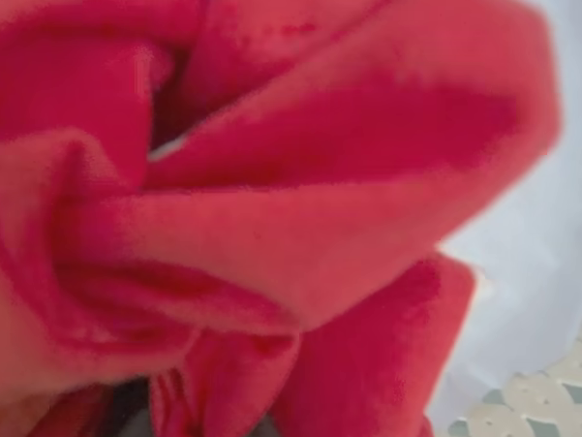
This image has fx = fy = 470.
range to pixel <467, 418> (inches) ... 11.4
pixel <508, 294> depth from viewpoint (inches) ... 10.7
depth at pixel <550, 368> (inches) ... 12.2
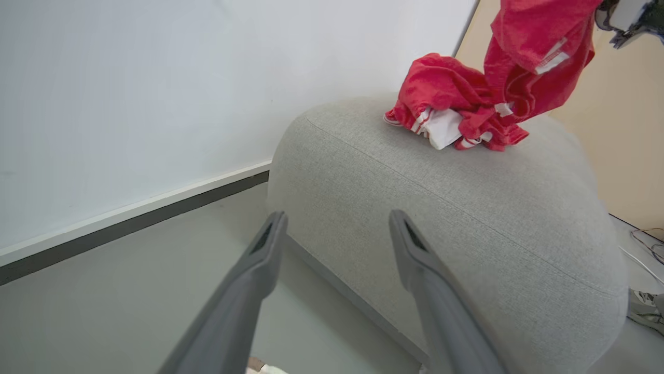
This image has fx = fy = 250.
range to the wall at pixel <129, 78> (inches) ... 15.4
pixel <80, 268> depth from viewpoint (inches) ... 17.5
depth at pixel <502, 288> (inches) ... 11.3
